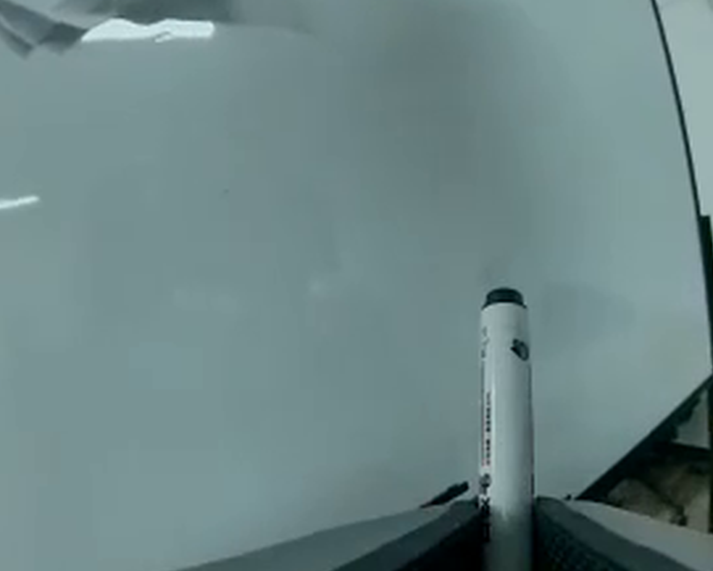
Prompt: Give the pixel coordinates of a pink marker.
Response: not found

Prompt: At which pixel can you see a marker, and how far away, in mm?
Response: (503, 393), 114mm

